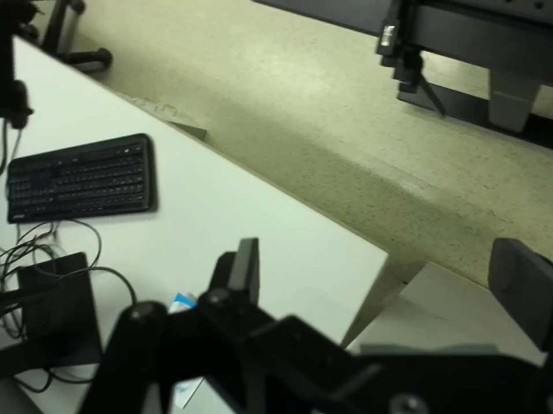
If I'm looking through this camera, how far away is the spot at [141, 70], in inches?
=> 80.9
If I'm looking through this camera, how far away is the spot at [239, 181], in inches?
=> 30.1
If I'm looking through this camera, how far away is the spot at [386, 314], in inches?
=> 29.0
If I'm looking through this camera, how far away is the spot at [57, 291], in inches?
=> 39.5
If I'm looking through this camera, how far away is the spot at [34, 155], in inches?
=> 40.3
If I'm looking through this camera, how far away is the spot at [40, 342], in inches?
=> 38.4
